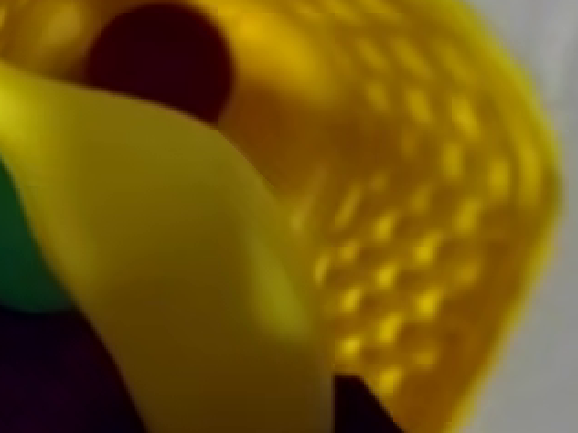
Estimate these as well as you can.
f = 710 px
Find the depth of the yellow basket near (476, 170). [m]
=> 0.204
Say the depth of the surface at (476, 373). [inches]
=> 7.6
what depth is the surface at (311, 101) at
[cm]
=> 23.2
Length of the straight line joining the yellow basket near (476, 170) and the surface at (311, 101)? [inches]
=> 2.4
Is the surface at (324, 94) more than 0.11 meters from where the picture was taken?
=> Yes.
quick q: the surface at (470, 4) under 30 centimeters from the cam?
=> Yes.
